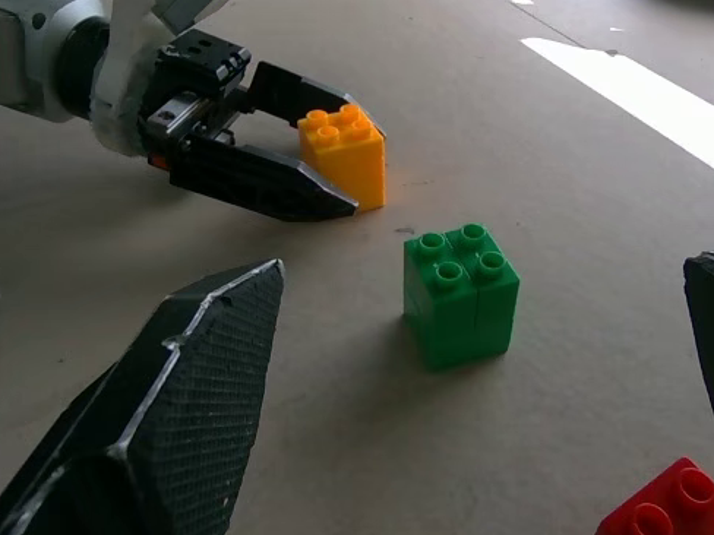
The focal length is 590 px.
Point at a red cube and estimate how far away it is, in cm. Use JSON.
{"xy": [678, 524], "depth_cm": 12.5}
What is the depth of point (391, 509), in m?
0.166
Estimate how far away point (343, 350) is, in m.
0.209
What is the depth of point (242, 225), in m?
0.259
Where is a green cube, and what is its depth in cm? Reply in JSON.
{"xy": [463, 290], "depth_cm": 18.6}
